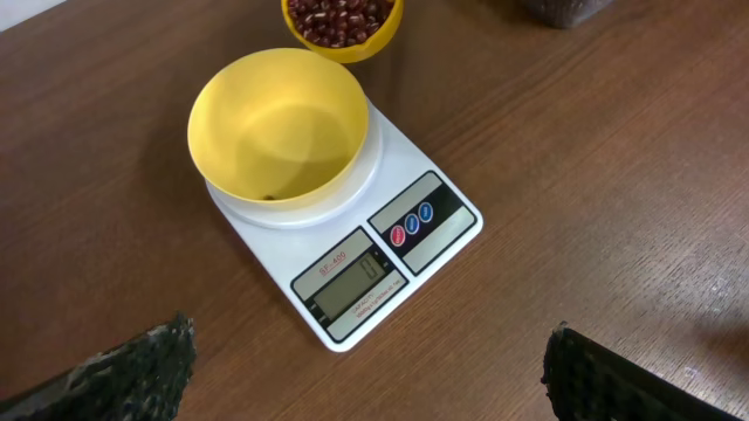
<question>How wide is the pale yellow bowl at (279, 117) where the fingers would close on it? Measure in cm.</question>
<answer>11.5 centimetres.</answer>
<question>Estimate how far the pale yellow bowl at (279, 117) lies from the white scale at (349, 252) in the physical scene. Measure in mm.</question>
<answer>121 millimetres.</answer>
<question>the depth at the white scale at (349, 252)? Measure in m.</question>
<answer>0.281 metres.</answer>
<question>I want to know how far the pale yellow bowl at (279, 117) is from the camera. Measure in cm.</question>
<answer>30.1 centimetres.</answer>
